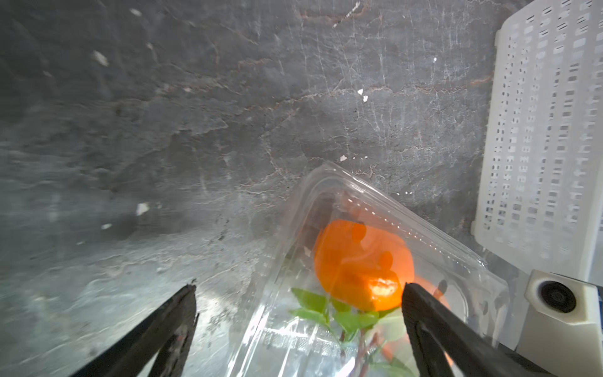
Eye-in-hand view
Q1. How far should the hand move laterally to line up with the white basket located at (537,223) (centimeters)? Return JSON. Count right as positive.
A1. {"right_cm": 25}

Q2. If the end effector travels 3 centimetres straight along where it's pointed, does it stop short of the orange located at (367,288)? Return JSON.
A2. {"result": false}

Q3. Can you confirm the jaws are lined up with the container located at (290,346) to within 4.6 centimetres? Return JSON.
A3. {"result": false}

Q4. Tell me the sideways offset of the orange located at (367,288) relative to the end effector. Report lengths in centimeters. Return JSON. Count right as positive.
A4. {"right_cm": 4}

Q5. How deep is the white basket relative to the fingertips, in the gripper's pointing direction (centimeters)? Return JSON.
A5. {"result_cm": 12}

